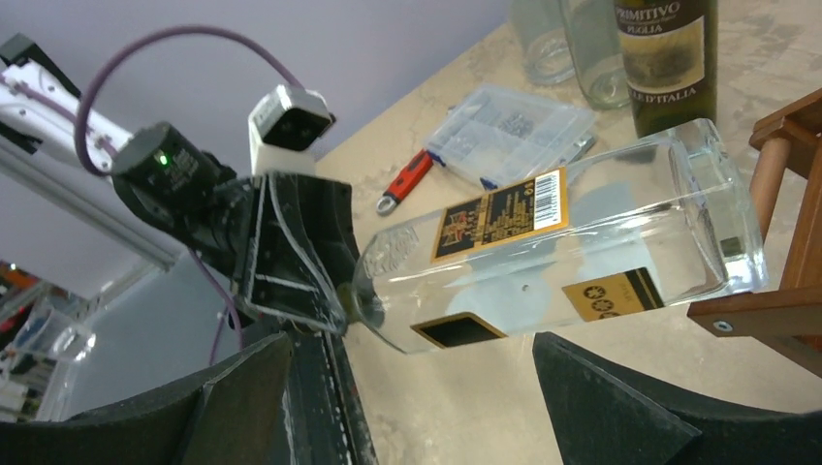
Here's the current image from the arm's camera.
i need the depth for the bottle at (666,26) Depth: 33.4 cm.
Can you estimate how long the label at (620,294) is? Roughly 3.6 cm at its longest.
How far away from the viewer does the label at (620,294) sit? 19.0 cm or so.
